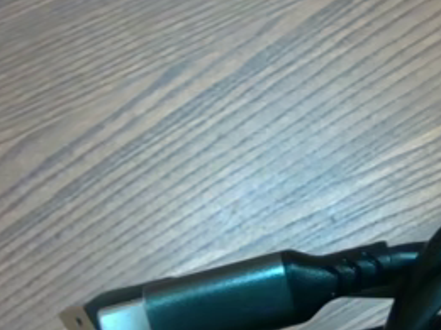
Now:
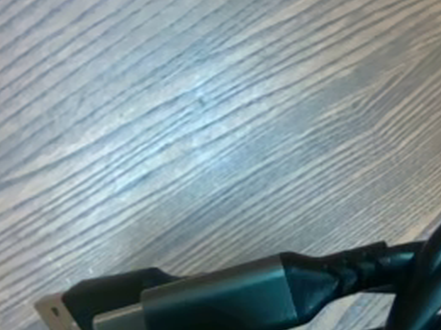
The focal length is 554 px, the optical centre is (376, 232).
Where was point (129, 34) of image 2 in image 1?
[278, 158]
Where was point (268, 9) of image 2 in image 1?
[399, 140]
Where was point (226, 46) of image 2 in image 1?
[359, 171]
